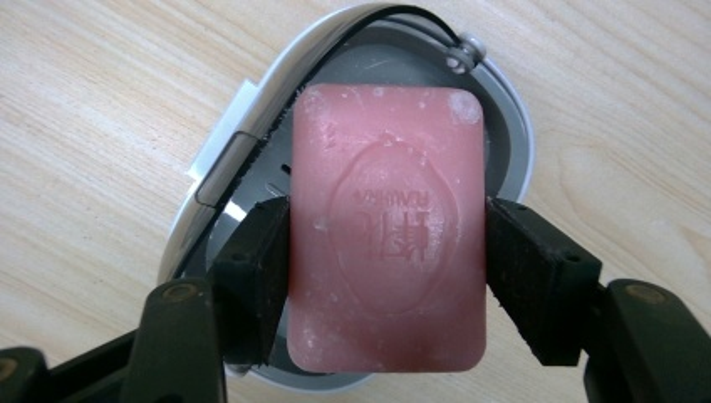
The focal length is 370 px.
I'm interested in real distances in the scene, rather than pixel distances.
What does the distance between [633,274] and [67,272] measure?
0.263 metres

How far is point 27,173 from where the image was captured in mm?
160

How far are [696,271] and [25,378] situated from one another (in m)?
0.237

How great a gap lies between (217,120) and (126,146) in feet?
0.137

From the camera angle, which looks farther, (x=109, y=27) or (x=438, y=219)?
(x=109, y=27)

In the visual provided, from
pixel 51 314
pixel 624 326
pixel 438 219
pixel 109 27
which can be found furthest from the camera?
pixel 51 314

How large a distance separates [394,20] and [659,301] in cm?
10.6

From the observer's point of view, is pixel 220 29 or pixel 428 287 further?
pixel 220 29

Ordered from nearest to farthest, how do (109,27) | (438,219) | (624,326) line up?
(624,326), (438,219), (109,27)

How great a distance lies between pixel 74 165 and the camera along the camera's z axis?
159mm

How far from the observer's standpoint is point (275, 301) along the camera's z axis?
0.269ft

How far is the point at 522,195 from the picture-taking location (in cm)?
15.9

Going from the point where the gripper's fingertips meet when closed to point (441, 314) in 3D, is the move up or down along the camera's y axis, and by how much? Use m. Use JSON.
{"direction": "down", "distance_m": 0.020}

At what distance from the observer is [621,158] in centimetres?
15.9

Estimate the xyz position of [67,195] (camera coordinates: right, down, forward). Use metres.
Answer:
(-0.128, -0.002, 0.161)

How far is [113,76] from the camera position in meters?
0.152

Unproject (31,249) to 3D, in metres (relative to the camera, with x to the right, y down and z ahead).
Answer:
(-0.149, 0.022, 0.166)

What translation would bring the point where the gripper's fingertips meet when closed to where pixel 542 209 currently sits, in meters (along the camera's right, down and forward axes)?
(0.075, -0.003, 0.051)

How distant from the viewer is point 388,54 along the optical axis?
135 millimetres

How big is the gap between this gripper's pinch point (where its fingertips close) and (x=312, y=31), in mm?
80

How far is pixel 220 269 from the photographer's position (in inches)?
2.71

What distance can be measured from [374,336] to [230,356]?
0.033 m

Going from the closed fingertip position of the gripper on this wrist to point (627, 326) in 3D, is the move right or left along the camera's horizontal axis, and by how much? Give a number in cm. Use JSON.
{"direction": "right", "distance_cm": 3.5}

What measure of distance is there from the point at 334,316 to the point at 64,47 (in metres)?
0.160

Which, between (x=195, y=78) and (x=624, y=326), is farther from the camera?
(x=195, y=78)

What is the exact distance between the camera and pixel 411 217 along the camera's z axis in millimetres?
86

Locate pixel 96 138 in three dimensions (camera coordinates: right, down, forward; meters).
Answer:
(-0.112, -0.027, 0.157)
